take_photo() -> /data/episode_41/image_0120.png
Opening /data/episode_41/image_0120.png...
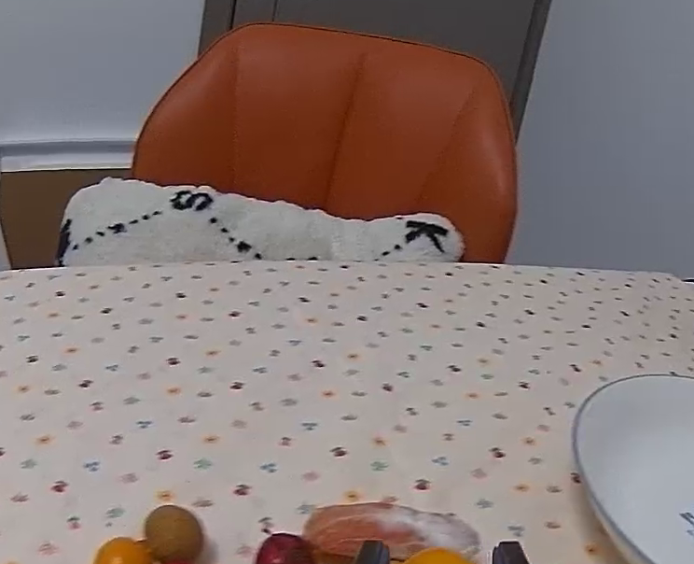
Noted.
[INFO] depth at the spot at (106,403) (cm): 36.0
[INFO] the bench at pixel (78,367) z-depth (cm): 38.8
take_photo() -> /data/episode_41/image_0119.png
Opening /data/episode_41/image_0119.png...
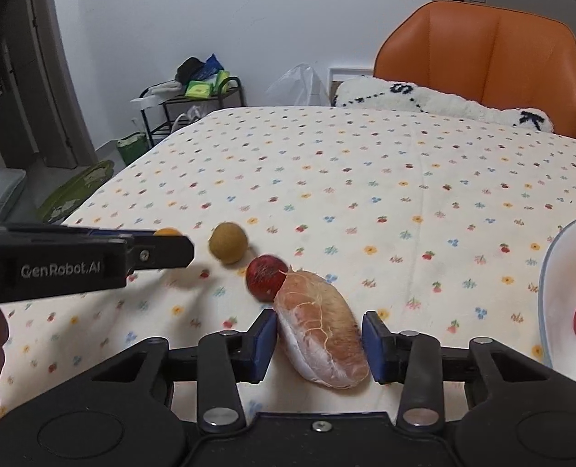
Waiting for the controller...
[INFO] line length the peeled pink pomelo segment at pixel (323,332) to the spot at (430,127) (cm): 31.5
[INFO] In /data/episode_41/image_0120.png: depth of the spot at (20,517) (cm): 27.5
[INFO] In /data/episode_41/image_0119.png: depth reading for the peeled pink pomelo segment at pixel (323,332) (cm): 12.5
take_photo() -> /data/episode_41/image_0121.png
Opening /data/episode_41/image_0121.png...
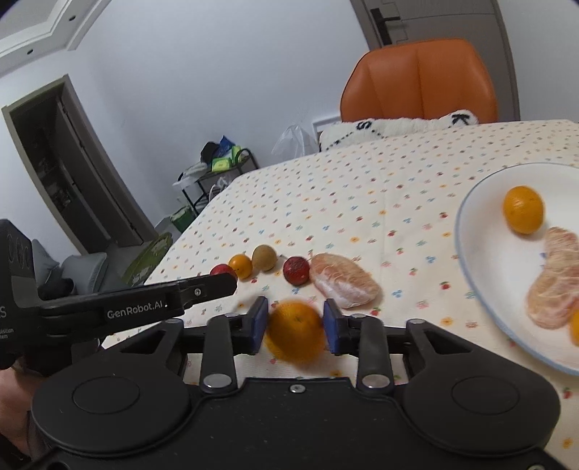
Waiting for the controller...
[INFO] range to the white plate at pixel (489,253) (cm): 16.2
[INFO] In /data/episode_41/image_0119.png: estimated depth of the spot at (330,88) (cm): 154.1
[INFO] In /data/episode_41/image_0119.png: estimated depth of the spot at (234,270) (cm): 21.4
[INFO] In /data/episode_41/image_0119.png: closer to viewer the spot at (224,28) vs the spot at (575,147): spot at (575,147)
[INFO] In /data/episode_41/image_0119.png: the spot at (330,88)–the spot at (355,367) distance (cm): 162.0
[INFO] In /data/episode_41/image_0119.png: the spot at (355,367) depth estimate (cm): 11.8
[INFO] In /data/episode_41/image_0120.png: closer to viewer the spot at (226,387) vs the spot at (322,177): spot at (226,387)
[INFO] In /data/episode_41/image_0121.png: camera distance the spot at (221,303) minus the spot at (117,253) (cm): -253.1
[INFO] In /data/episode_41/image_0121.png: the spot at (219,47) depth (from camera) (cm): 140.1
